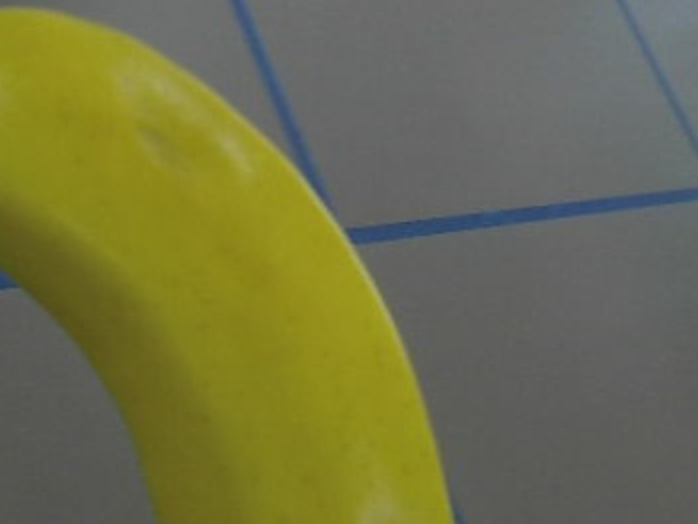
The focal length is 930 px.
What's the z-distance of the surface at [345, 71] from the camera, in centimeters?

56.7 centimeters, roughly.

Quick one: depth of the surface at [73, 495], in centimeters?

Somewhere near 36.1 centimeters.

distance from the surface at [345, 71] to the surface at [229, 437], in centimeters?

About 47.4 centimeters apart.

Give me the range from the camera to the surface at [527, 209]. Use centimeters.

Maybe 61.3 centimeters.

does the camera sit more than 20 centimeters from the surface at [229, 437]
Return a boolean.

false

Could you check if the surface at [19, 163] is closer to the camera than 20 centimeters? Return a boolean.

true

